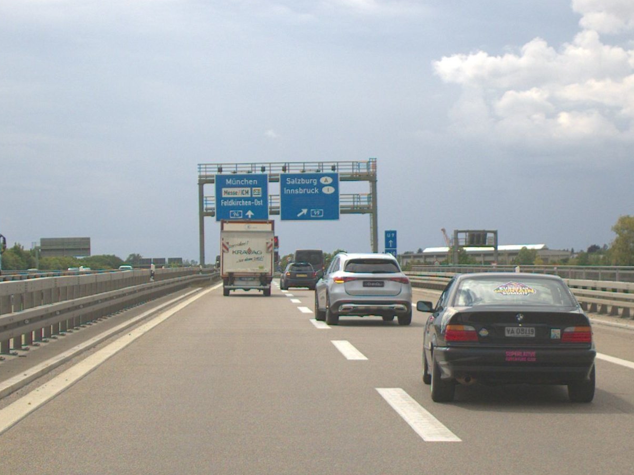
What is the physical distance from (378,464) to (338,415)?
4044 millimetres

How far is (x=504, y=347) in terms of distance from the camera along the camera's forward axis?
17087 mm

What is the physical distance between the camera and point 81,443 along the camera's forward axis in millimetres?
14504

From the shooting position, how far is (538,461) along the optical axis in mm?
13449

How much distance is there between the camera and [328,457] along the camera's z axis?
1361 centimetres

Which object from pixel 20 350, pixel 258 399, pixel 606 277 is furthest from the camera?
pixel 606 277

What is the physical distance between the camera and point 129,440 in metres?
14.6

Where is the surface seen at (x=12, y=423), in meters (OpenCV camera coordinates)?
(-2.73, 1.66, 16.14)

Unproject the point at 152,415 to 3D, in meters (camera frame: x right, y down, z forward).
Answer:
(-1.55, 1.67, 16.96)

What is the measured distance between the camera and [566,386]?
17.2m

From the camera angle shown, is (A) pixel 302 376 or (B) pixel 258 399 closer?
(B) pixel 258 399

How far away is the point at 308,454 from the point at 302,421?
266 centimetres

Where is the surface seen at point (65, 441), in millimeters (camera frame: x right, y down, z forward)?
(-2032, 1639, 14536)

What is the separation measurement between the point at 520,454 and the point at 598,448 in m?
0.79

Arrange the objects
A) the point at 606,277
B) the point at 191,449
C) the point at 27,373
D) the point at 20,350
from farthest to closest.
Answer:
the point at 606,277, the point at 20,350, the point at 27,373, the point at 191,449

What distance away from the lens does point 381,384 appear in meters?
21.2

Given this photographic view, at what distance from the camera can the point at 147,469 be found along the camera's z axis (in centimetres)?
1272

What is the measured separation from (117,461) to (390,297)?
85.3 ft

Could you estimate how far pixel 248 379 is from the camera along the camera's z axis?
2210 cm

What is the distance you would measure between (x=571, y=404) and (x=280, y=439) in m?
4.76

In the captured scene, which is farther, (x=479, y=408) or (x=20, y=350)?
(x=20, y=350)

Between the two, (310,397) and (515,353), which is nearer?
(515,353)

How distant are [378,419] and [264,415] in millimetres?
1145
